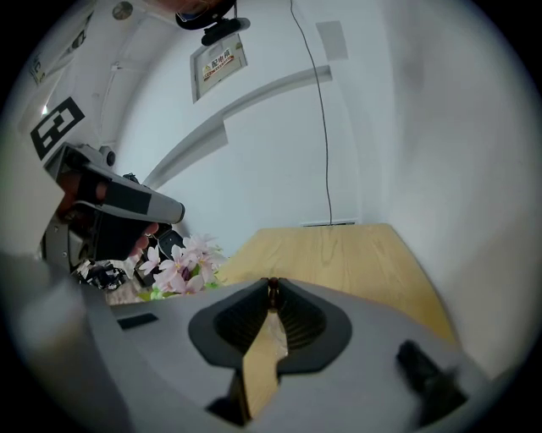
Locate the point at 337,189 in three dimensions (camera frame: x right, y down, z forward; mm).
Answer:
(335, -135, 610)

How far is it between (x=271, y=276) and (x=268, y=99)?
0.824 metres

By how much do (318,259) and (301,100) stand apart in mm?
722

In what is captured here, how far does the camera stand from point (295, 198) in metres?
0.713

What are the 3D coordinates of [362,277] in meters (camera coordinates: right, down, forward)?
(0.225, 0.156, 0.261)

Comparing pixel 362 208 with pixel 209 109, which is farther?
pixel 209 109

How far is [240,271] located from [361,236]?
449mm

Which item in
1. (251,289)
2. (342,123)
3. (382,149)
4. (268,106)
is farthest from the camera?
(268,106)

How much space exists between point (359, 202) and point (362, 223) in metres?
0.112

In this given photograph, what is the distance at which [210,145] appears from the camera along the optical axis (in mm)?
899

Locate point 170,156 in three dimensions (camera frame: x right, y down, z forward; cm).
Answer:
(-100.0, -57.7, 100.3)

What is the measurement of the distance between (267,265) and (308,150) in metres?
0.560

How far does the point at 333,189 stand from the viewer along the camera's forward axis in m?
0.619

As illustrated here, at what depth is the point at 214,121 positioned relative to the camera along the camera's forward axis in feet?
2.337

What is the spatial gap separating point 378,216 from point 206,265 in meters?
0.720

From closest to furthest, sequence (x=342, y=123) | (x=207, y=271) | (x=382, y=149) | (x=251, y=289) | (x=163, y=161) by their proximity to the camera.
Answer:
(x=251, y=289)
(x=207, y=271)
(x=382, y=149)
(x=342, y=123)
(x=163, y=161)

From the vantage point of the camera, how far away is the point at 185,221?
4.677 feet

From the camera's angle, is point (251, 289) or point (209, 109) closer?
point (251, 289)

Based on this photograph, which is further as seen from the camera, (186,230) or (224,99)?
(186,230)

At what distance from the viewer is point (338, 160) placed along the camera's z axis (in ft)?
1.829

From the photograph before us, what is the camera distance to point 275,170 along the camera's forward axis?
0.693 meters

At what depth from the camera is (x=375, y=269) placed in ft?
0.884

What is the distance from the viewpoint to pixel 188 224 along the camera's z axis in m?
1.426
